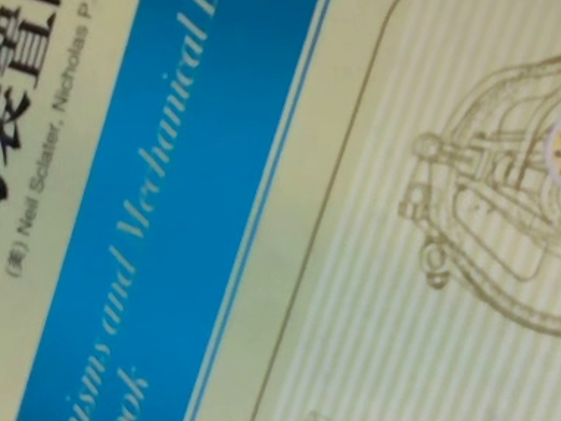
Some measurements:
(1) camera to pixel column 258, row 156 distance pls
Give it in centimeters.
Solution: 18.7 centimeters.
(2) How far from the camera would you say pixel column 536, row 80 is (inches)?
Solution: 6.5 inches.
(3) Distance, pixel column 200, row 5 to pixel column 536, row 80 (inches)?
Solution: 2.9 inches.
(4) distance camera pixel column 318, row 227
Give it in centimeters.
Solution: 18.0 centimeters.
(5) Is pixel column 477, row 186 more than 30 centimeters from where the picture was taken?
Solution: No.
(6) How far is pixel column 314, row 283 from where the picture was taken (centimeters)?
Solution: 17.9 centimeters.
